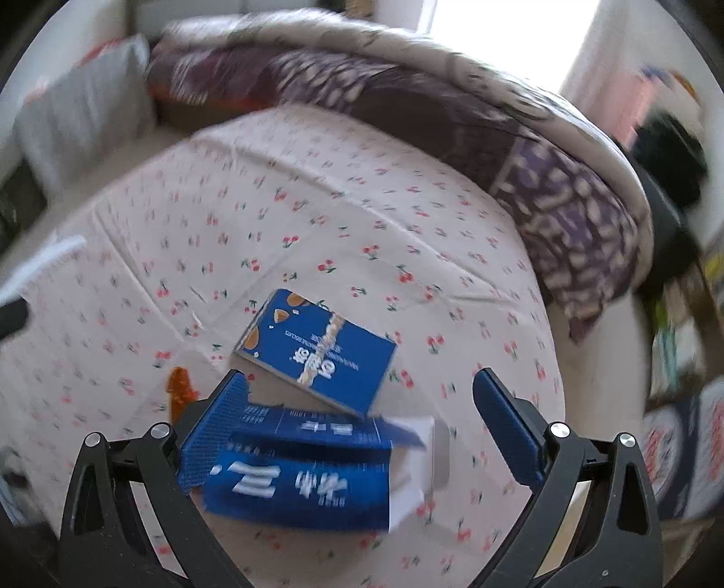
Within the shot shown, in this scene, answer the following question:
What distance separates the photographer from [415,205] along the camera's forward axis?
296 mm

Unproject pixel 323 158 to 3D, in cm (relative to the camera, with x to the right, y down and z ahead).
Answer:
(-4.9, -17.4, 32.1)

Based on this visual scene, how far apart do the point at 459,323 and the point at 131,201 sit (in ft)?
1.368

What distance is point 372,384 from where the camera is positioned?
17.6cm

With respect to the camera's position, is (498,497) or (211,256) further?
(211,256)

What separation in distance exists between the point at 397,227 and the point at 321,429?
19.8cm

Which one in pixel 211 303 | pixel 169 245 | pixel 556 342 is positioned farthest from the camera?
pixel 556 342

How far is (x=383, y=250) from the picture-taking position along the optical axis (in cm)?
25.6

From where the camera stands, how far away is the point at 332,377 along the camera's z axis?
175 millimetres

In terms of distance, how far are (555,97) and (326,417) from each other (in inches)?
28.17

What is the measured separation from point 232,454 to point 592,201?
50.1 cm

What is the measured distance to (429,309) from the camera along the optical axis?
234mm

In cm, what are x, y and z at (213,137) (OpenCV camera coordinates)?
(-22.7, -24.2, 33.0)

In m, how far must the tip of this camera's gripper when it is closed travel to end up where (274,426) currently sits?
0.068

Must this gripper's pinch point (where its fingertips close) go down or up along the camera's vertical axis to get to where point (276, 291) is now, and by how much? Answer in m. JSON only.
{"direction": "up", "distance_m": 0.040}

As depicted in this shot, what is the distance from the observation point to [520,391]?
20.3cm

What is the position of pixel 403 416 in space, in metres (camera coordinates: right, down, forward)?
(0.029, 0.086, 0.185)

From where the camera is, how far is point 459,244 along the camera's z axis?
0.914 ft

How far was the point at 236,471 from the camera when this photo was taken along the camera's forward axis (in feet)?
0.393

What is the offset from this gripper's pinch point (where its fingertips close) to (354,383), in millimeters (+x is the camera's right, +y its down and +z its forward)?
(-6, 20, 46)

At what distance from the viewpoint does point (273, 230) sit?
0.254 m

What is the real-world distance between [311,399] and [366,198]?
0.209 m

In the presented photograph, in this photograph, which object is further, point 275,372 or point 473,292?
point 473,292

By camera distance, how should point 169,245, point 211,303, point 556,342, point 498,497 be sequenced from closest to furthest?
point 498,497, point 211,303, point 169,245, point 556,342

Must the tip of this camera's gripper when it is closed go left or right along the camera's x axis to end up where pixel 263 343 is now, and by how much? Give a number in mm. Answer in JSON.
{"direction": "left", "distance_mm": 69}

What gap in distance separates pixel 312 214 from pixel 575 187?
37.4cm

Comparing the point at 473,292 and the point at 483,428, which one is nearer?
the point at 483,428
